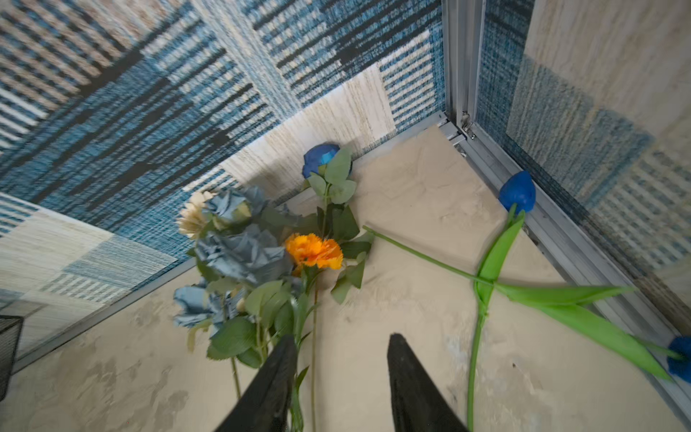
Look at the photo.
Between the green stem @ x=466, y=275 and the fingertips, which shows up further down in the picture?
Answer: the fingertips
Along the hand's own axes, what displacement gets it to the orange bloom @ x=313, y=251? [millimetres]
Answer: 33 to the left, 68 down, 163 forward
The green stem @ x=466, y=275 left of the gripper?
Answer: nope
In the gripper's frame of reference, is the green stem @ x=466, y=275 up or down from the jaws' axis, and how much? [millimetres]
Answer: 84 down
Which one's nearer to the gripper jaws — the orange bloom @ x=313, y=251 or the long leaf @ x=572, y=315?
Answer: orange bloom
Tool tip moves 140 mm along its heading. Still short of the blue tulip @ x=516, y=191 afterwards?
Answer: yep
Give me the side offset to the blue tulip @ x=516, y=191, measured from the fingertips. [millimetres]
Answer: 191 to the right
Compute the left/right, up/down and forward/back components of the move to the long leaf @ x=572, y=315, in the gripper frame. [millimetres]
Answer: 204 to the right, 84 down, 95 forward
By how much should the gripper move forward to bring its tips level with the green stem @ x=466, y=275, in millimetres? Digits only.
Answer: 145
